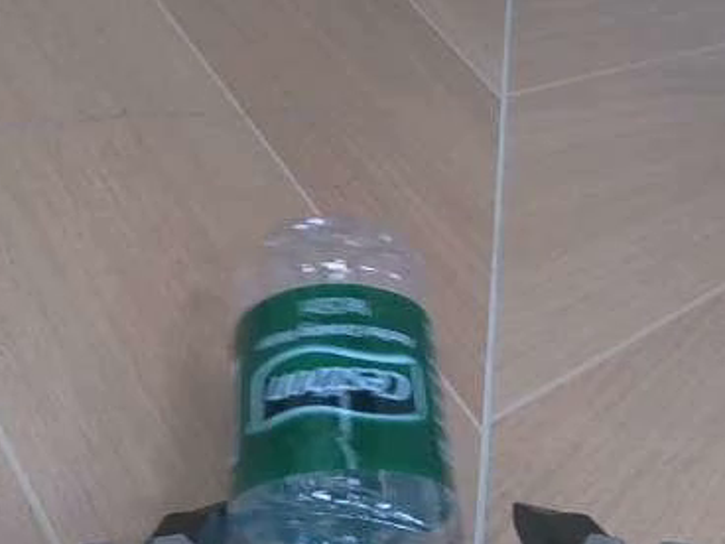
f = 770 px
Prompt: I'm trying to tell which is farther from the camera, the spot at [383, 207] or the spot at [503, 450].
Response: The spot at [383, 207].

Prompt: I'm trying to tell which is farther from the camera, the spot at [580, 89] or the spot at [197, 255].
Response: The spot at [580, 89].

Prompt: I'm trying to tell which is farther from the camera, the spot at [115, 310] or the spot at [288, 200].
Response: The spot at [288, 200].

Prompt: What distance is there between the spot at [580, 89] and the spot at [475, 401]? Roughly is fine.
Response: 22 cm.

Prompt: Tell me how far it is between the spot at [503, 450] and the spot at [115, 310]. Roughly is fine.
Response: 14 cm.

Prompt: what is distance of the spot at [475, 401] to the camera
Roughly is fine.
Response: 27 cm.

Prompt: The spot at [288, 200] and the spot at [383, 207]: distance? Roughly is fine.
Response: 4 cm.

